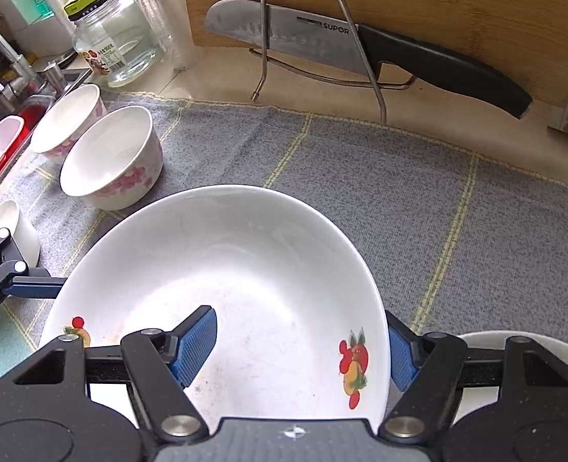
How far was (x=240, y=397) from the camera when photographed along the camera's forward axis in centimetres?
14.4

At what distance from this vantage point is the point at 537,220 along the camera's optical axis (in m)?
0.215

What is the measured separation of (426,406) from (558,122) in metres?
0.283

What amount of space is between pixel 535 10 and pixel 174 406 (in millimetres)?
267

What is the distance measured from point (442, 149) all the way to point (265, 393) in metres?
0.214

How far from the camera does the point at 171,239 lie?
0.179 metres

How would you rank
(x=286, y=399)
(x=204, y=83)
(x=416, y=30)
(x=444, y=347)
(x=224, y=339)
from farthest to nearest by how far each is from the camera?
(x=204, y=83), (x=416, y=30), (x=224, y=339), (x=286, y=399), (x=444, y=347)

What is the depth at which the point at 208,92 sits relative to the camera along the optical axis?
1.301 ft

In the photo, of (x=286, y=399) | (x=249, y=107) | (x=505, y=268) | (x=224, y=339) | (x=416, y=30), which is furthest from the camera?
(x=249, y=107)

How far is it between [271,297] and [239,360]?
0.030 metres

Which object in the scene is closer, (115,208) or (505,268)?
(505,268)

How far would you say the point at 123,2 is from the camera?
41.5 cm

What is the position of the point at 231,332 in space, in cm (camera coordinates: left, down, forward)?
(2.3, 4.3, 15.9)

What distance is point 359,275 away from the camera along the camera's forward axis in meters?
0.127

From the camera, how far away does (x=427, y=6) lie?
0.211m

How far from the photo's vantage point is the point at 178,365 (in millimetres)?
96

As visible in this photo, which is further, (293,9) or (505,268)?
(293,9)

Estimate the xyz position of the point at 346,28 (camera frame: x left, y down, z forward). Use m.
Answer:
(-0.044, -0.147, 0.245)

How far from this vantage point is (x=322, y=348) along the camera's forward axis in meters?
0.139

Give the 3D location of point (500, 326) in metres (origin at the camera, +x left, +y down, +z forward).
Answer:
(-0.126, 0.057, 0.191)

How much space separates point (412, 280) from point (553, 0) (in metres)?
0.204

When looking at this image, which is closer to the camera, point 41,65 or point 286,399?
point 286,399

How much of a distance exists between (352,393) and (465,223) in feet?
0.526
